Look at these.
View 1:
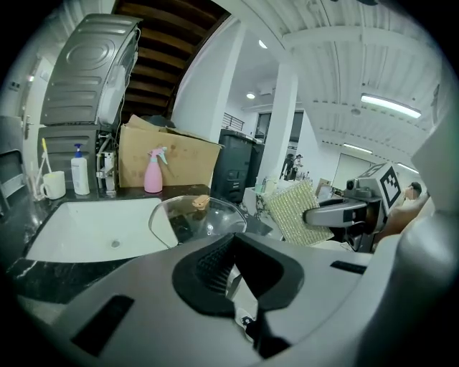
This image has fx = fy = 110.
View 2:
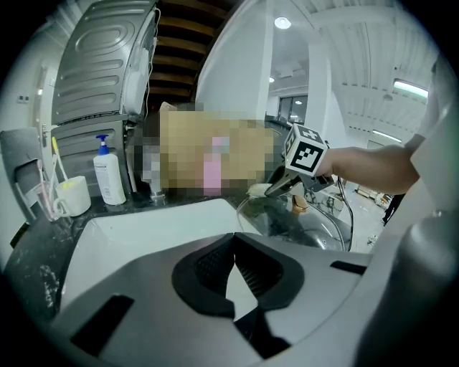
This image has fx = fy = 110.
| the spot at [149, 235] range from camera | 0.189 metres. |
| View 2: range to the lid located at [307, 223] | 0.262 metres. |
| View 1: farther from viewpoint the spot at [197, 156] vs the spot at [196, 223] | The spot at [197, 156]. |
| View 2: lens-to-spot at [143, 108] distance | 0.604 metres. |
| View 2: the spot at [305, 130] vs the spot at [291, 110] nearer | The spot at [305, 130]. |
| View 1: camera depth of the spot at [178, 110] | 1.619 metres. |
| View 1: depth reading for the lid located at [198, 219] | 0.332 metres. |
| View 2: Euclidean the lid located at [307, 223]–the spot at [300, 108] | 7.135 metres. |
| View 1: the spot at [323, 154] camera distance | 4.672 metres. |
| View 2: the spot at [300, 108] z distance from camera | 4.723 metres. |
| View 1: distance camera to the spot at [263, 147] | 1.626 metres. |
